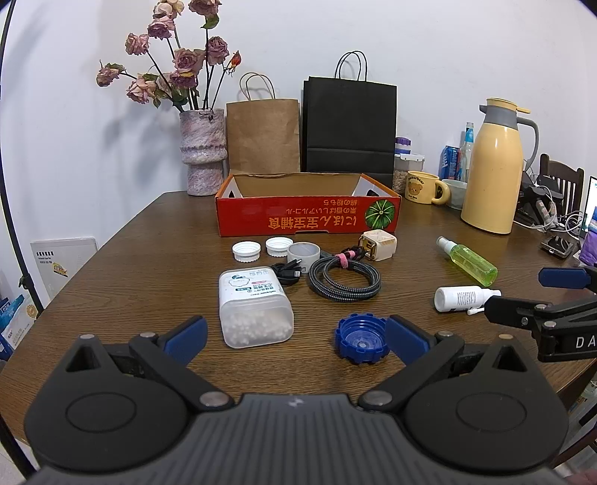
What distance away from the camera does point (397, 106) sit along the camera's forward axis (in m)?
0.785

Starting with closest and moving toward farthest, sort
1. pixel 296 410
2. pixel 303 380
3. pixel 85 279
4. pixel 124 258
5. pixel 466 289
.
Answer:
pixel 296 410
pixel 303 380
pixel 466 289
pixel 85 279
pixel 124 258

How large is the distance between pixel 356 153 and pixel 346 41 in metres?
0.383

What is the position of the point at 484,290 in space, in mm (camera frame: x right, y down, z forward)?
(230, 51, 284)

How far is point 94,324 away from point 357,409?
325 mm

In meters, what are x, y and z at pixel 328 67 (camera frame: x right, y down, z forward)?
(0.098, -0.555, 0.716)

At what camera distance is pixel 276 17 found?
627 millimetres

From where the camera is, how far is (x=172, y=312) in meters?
0.290

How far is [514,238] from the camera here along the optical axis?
51.3 centimetres

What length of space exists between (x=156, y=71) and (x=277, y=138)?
0.455 metres

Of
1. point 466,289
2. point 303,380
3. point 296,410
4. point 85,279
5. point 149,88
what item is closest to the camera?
point 296,410

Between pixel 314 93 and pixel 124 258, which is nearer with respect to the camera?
pixel 124 258

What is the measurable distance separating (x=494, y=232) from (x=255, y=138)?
669mm

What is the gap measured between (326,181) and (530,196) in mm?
626

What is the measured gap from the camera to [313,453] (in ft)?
0.138

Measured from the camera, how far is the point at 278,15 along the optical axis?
62.5 centimetres

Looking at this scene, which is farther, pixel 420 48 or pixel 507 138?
pixel 420 48

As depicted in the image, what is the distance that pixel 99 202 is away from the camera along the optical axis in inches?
31.96

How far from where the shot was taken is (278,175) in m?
0.666

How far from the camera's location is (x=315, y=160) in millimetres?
732

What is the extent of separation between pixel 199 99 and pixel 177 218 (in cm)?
41.0

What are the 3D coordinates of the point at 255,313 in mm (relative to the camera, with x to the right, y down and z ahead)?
(-36, 57, 240)

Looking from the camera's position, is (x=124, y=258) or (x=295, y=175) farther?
(x=295, y=175)
